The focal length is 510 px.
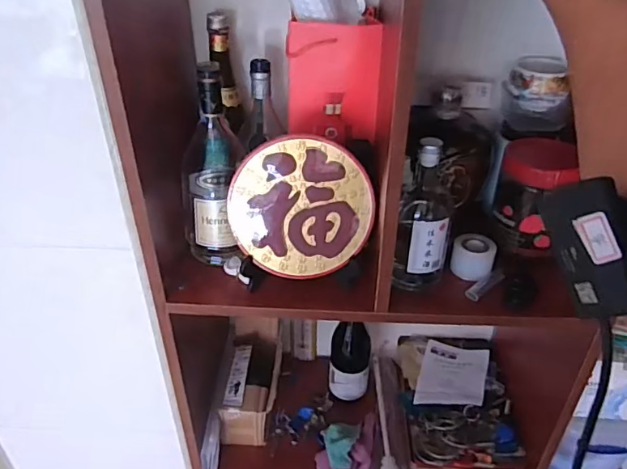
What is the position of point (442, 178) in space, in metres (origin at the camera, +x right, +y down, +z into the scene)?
(0.182, -0.079, 0.718)

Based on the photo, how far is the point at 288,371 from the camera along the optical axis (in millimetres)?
1114

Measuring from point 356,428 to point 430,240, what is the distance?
474mm

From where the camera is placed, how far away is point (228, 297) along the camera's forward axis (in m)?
0.697

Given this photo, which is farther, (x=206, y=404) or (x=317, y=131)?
(x=206, y=404)

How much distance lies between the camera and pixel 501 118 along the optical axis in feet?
2.659

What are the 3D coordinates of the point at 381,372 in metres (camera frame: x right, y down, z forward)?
(0.144, 0.295, 1.091)

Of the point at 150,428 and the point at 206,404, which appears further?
the point at 150,428

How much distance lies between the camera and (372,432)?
0.974m

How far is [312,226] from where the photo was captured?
65.8cm

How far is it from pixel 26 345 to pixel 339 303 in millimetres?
1014

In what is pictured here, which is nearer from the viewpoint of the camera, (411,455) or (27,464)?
(411,455)

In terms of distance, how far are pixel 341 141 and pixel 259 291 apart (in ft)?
0.799

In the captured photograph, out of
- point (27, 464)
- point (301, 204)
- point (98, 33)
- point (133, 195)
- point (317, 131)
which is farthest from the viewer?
point (27, 464)

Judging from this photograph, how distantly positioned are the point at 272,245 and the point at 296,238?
0.108ft

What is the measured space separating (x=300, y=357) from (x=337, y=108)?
0.610 meters

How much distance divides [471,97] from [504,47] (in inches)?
3.34

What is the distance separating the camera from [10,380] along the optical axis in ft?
4.368

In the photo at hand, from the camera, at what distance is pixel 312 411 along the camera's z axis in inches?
39.76

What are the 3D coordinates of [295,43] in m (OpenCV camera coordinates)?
(-0.024, -0.251, 0.669)

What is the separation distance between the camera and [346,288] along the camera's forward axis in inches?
26.97

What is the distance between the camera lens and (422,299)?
70.4 centimetres

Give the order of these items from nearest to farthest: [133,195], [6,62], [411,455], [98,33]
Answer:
1. [98,33]
2. [133,195]
3. [411,455]
4. [6,62]
